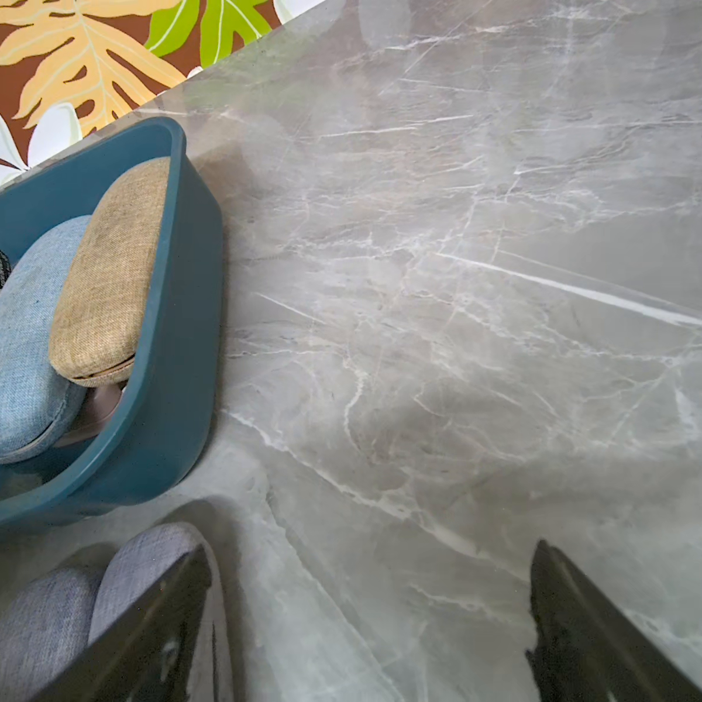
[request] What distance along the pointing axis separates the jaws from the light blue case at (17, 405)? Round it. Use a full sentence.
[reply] Measured along the approach axis, the fingertips are short of the light blue case at (17, 405) by 10 centimetres.
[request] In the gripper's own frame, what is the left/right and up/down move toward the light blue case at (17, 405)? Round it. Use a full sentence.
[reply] It's 17 centimetres left and 2 centimetres down in the gripper's frame.
